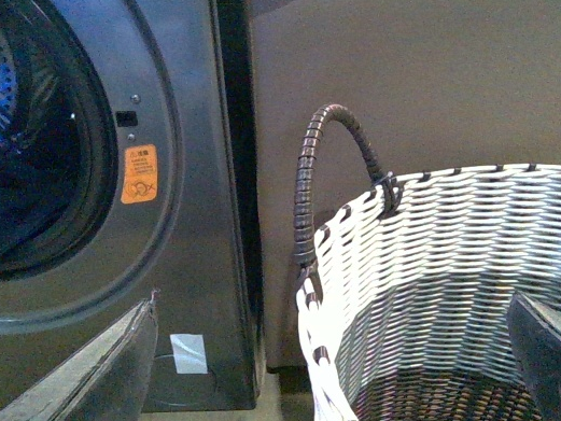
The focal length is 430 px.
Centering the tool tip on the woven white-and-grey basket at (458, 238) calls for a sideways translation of 15.6 centimetres right.
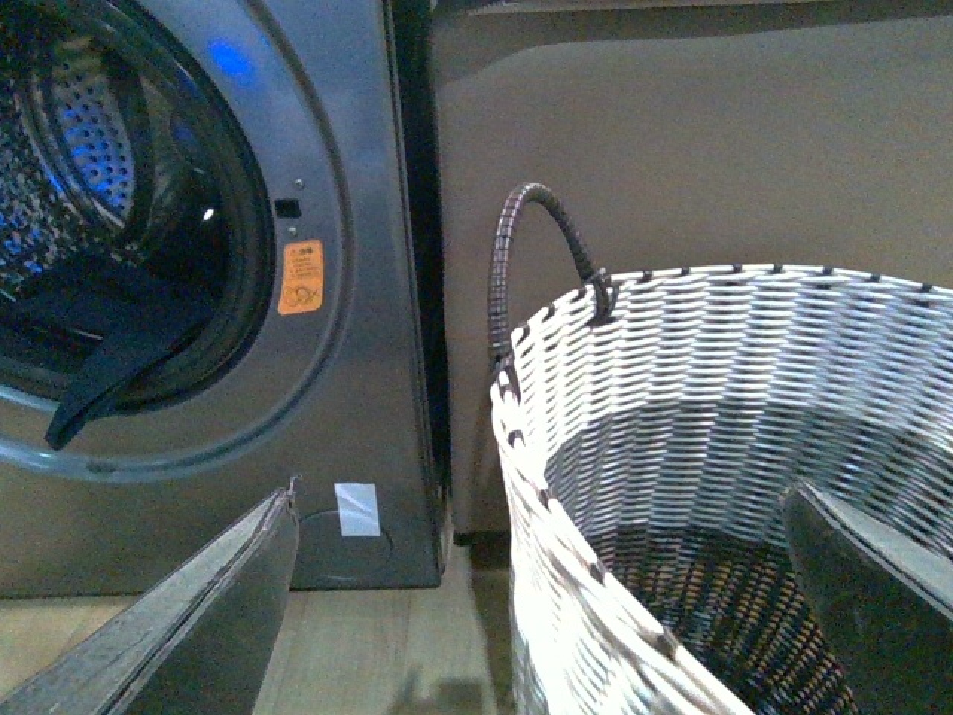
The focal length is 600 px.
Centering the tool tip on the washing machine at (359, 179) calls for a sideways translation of 8.6 centimetres left.
